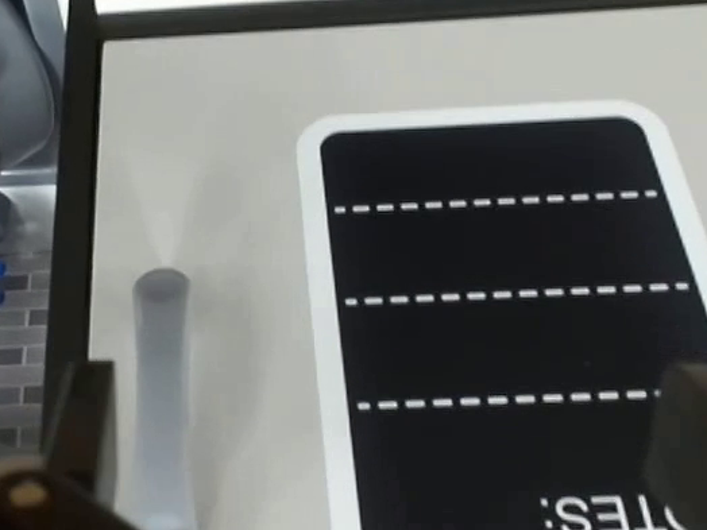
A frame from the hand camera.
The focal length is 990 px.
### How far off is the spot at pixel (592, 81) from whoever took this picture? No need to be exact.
15 inches

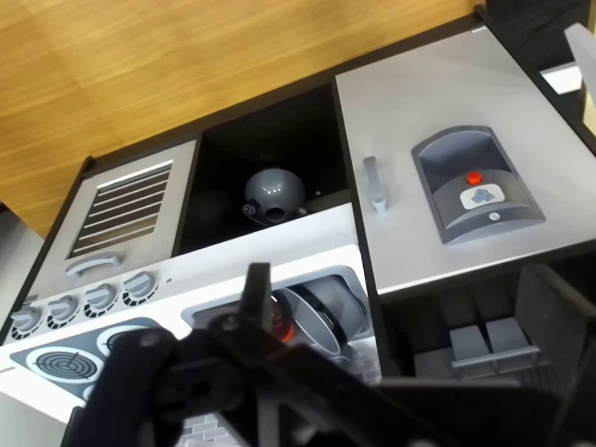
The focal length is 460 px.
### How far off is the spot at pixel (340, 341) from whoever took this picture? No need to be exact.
24 inches

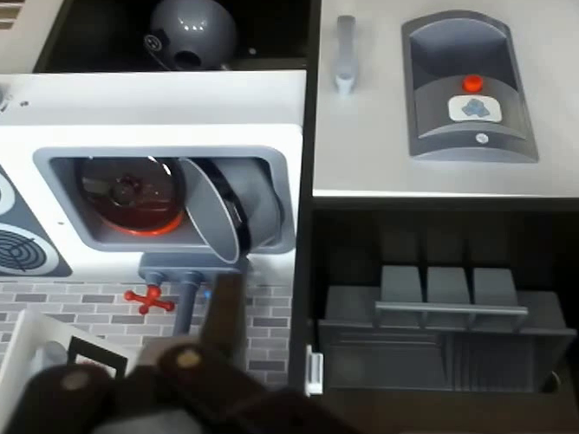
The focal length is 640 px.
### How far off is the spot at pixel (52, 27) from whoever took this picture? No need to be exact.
29 inches

